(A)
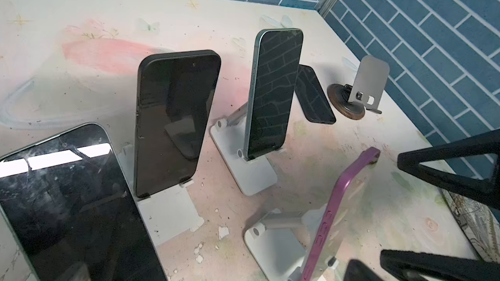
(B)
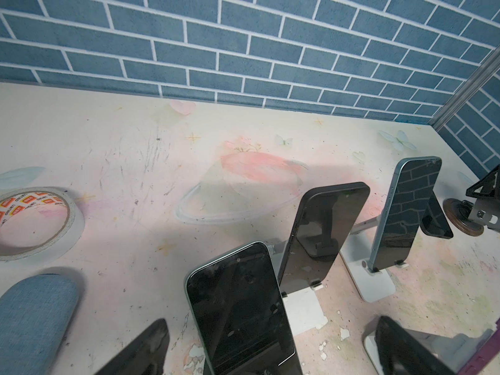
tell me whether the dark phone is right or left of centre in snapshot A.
left
